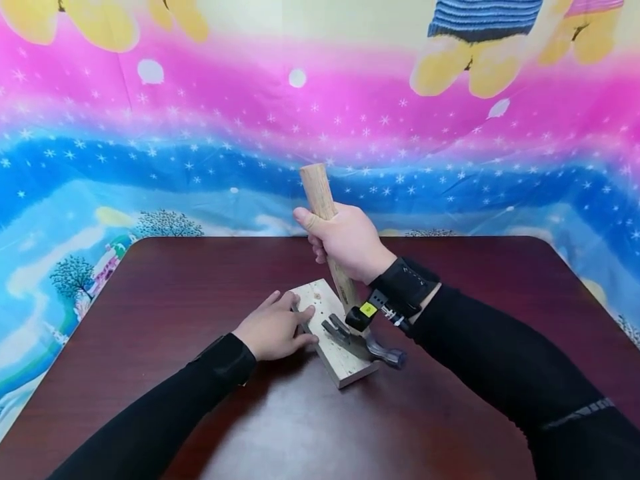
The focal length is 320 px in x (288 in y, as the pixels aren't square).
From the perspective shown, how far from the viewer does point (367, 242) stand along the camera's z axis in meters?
0.37

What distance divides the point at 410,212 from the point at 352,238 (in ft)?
1.21

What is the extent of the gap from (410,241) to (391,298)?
462 mm

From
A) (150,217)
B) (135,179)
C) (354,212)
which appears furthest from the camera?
(150,217)

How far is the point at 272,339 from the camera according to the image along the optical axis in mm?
443

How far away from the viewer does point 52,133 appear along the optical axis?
0.57m

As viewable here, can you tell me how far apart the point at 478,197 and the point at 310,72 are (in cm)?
44.4

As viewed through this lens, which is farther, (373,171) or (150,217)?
(150,217)

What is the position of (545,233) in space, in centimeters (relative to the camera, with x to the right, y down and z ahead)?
(57.0, -1.8, 78.8)

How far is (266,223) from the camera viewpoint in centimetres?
73.3

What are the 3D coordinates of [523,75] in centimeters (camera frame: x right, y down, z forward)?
(33.6, -30.1, 51.5)

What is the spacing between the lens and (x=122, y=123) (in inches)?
21.35

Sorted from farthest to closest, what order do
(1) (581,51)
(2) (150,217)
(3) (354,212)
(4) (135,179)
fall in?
(2) (150,217)
(4) (135,179)
(1) (581,51)
(3) (354,212)

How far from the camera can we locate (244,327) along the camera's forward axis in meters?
0.45

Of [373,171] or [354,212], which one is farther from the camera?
[373,171]

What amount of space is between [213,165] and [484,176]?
55.9cm

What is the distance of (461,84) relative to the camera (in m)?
0.51

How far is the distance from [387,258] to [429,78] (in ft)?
1.15

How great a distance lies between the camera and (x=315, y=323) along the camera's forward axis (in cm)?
53.9

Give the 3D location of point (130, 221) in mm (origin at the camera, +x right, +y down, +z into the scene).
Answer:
(-433, -46, 727)

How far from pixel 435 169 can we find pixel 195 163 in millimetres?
484

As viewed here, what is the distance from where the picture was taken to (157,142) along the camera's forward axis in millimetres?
580

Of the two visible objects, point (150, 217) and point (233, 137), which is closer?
point (233, 137)
